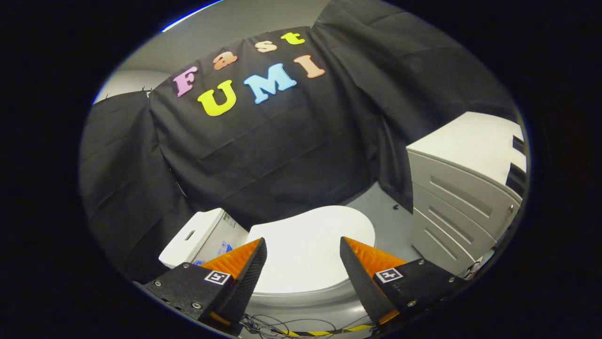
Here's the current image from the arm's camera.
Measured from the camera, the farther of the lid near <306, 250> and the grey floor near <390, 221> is the grey floor.
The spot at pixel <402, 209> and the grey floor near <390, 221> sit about 0.14 m from each other.
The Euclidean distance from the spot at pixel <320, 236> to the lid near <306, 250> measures 0.07 m.
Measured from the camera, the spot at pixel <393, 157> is 0.92 m away.
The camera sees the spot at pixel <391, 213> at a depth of 0.84 m.
